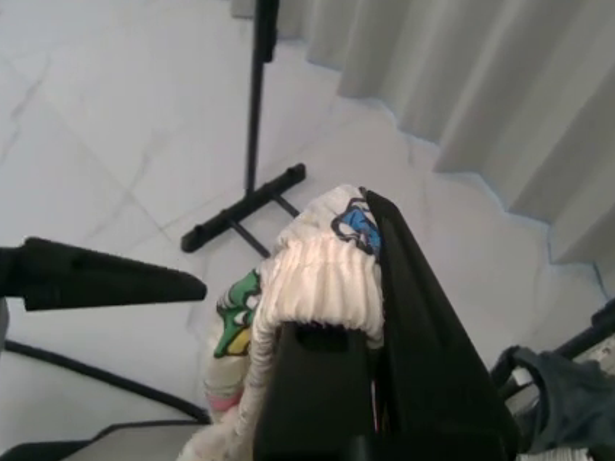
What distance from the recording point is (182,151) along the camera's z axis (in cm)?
131.3

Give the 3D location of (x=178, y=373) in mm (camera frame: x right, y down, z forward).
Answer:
(-263, 290, 968)

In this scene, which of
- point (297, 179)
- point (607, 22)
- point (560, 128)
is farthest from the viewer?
point (297, 179)

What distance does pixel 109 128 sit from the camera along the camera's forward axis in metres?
1.318

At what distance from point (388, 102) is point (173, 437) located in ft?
3.917

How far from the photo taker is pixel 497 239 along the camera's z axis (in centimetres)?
130.4

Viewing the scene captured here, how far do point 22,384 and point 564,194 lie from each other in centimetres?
133.5

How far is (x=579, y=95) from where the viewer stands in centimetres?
105.7

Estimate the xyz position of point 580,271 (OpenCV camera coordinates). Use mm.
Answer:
(753, 112, 1276)

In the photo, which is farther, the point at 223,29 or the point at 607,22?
the point at 223,29

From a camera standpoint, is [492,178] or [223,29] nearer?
[492,178]

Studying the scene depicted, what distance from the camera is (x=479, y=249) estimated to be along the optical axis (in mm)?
1277

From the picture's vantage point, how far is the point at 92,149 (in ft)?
4.134

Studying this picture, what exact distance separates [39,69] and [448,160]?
1.254m

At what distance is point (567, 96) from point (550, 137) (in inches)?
4.34

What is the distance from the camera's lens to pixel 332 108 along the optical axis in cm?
150.7

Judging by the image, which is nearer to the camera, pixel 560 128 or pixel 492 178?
pixel 560 128

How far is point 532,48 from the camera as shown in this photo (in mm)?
1086

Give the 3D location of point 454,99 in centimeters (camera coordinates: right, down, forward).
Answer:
(42.3, -37.7, 133.3)

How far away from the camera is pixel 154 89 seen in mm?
1439

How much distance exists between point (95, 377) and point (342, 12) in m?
1.201

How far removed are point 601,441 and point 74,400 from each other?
867mm

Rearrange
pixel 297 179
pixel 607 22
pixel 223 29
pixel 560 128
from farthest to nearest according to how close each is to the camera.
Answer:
pixel 223 29
pixel 297 179
pixel 560 128
pixel 607 22
